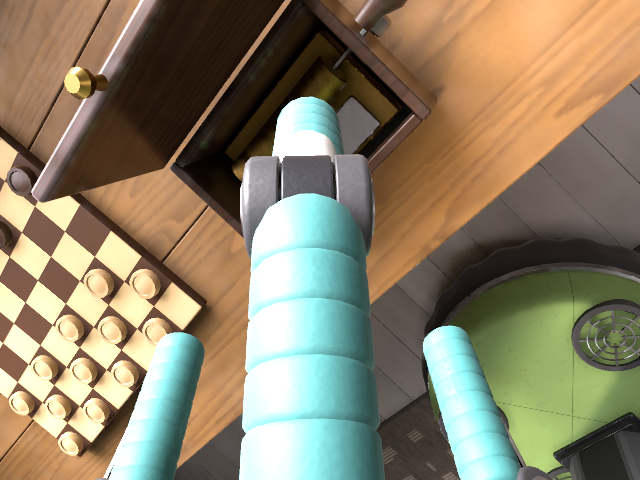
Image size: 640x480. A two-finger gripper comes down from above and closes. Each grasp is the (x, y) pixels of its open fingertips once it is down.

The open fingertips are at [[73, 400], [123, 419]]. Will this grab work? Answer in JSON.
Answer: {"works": true}

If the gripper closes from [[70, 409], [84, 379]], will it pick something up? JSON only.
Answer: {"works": false, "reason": "misses"}

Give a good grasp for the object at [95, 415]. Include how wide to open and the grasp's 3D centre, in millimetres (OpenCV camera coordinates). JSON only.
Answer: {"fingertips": [[80, 393], [115, 424]], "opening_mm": 52, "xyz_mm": [-250, 190, 572]}

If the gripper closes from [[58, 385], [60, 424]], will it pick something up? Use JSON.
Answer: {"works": true}

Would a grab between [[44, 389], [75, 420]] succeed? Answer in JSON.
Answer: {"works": true}

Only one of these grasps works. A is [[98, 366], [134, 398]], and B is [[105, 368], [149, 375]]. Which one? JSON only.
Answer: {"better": "B", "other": "slips"}

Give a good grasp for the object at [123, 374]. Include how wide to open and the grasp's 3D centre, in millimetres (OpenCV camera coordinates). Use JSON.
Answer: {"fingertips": [[109, 355], [144, 388]], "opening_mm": 51, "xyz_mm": [-204, 140, 539]}

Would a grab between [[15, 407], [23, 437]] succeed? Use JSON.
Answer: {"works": false, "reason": "misses"}

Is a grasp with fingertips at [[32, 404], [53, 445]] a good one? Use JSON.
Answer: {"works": false, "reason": "finger_hits_object"}

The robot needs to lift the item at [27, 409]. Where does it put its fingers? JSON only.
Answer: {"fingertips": [[8, 385], [38, 417]]}

